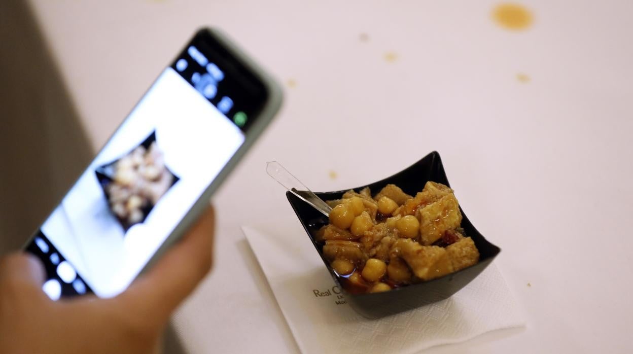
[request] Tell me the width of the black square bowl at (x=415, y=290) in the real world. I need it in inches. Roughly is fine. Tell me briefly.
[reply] Just about 3 in.
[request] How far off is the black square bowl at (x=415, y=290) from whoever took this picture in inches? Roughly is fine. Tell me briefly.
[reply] 13 in or so.
